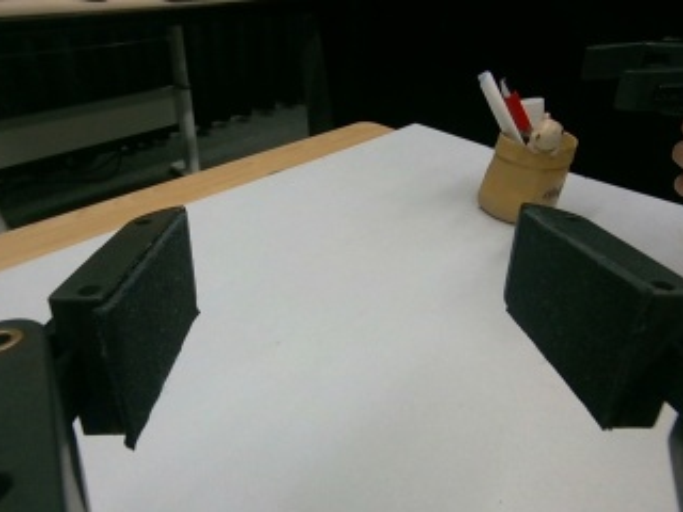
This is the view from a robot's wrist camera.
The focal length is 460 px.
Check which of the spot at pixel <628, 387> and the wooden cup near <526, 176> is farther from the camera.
wooden cup near <526, 176>
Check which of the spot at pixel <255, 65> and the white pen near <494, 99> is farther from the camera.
spot at pixel <255, 65>
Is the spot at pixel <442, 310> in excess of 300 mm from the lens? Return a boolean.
True
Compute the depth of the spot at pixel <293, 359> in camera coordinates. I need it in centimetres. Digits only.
30.4
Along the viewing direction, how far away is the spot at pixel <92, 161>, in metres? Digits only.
2.121
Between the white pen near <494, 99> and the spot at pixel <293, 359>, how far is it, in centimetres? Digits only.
30.9
